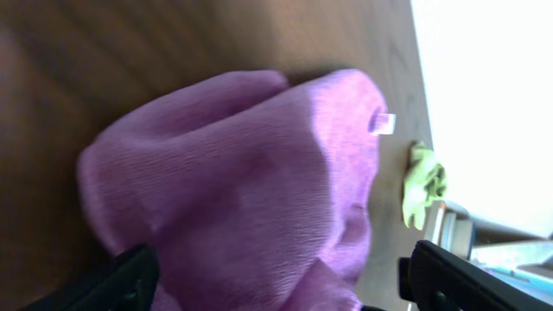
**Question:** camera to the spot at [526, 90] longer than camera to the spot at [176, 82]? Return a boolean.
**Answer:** True

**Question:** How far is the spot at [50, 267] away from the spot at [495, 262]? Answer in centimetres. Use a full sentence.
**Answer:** The Euclidean distance from the spot at [50, 267] to the spot at [495, 262] measures 188.9 cm.

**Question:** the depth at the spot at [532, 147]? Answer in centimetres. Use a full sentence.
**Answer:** Seen from the camera, the spot at [532, 147] lies at a depth of 64.8 cm.

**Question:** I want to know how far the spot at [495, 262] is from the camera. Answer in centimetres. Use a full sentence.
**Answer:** Along the camera's viewing axis, the spot at [495, 262] is 145.1 cm out.

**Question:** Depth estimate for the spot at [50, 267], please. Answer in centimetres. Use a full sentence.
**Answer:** The z-distance from the camera to the spot at [50, 267] is 9.5 cm.

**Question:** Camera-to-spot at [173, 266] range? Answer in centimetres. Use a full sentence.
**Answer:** The depth of the spot at [173, 266] is 10.8 cm.

